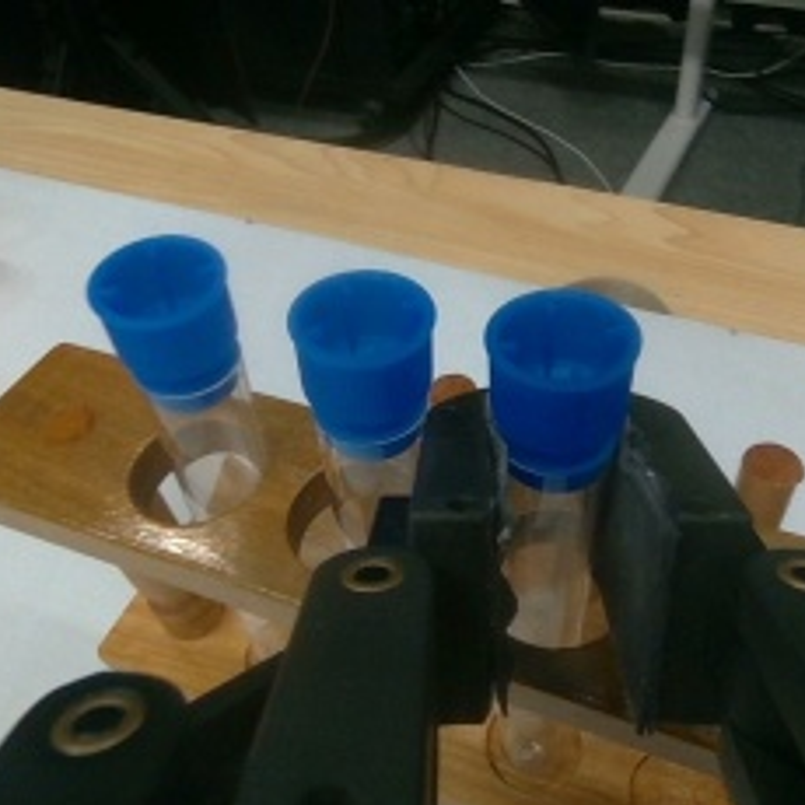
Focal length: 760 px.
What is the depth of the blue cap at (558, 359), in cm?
7.8
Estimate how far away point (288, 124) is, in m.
1.519
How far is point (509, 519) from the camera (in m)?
0.083
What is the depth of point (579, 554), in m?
0.086
